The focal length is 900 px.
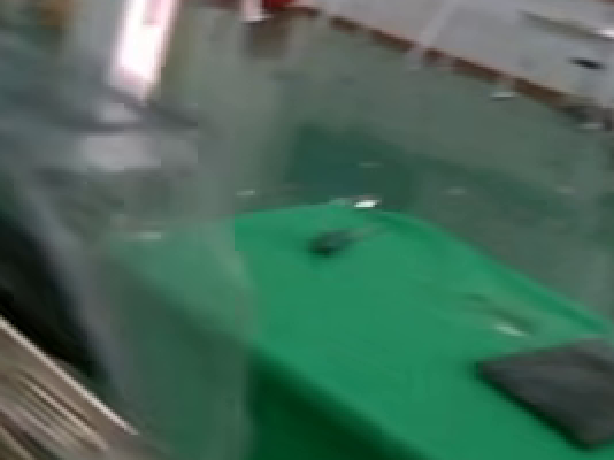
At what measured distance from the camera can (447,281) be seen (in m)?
1.340

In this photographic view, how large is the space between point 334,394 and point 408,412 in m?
0.080

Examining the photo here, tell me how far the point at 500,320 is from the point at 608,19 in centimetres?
685.8

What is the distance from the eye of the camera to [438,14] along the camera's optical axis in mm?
7995

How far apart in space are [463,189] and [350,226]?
3406mm

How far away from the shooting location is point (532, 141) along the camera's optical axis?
620.9 cm

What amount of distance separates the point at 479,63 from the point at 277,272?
703.2 centimetres

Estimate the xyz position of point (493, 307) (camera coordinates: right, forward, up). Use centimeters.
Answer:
(26.7, 128.7, -10.9)

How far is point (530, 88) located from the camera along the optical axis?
7.662 metres

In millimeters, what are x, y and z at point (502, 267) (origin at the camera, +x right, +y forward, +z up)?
(316, 1447, -60)

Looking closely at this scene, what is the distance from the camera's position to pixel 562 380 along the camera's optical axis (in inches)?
43.34

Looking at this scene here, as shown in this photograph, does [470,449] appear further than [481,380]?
No

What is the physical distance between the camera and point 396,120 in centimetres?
577.4

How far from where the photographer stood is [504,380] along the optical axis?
1062 mm

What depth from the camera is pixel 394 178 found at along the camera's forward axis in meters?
4.678

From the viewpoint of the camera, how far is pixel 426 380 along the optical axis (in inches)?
40.82

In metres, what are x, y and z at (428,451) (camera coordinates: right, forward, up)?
(0.121, 0.898, -0.216)

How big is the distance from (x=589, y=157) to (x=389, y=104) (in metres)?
1.470

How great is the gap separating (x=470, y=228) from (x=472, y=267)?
2.895 m
